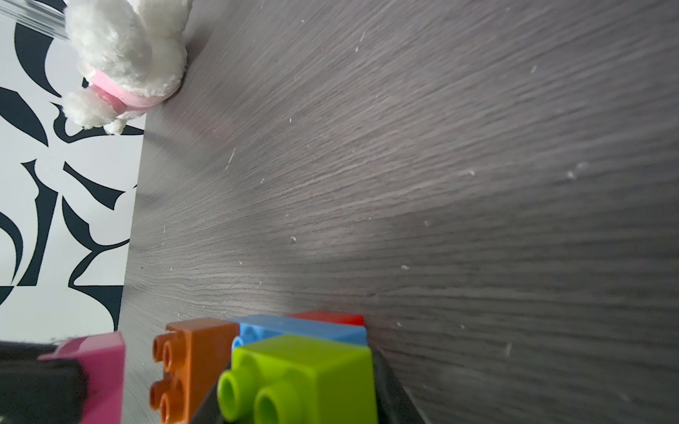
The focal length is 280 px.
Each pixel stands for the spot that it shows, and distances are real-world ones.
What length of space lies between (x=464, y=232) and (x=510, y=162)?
0.077ft

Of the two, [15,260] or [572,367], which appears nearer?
[572,367]

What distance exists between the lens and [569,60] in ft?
0.26

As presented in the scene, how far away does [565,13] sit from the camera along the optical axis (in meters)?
0.08

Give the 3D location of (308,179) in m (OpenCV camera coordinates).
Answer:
(-0.018, -0.017, 0.151)

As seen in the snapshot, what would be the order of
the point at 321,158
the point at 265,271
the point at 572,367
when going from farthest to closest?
the point at 265,271 > the point at 321,158 > the point at 572,367

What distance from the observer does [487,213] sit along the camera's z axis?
3.50 inches

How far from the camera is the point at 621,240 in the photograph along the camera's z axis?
0.07 meters

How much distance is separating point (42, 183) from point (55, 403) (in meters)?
0.63

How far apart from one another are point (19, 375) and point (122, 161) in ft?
2.13

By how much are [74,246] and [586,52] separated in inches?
28.34

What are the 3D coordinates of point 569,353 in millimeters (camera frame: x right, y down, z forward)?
(55, 32, 73)

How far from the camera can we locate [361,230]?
0.12 meters

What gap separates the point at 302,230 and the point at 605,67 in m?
0.12

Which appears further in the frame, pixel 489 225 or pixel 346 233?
pixel 346 233

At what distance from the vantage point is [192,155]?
0.31 m

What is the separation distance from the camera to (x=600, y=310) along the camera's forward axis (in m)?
0.07

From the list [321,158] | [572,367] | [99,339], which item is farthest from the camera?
[321,158]

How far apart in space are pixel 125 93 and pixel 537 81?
433 millimetres

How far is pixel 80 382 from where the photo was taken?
0.08 metres

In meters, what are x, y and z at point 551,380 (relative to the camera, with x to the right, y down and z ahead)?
(0.052, 0.039, 0.075)

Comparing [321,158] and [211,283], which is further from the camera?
[211,283]

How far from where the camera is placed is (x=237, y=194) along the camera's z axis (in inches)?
8.30
